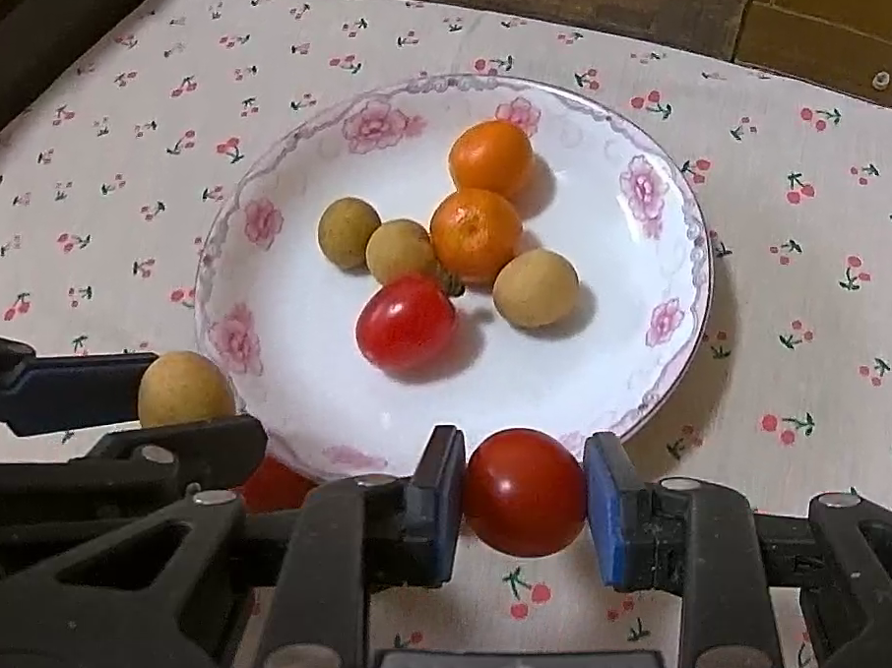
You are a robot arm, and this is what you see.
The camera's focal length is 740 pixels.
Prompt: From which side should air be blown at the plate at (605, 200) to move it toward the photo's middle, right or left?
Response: Right

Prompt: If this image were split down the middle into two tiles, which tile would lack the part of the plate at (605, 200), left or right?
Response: Left

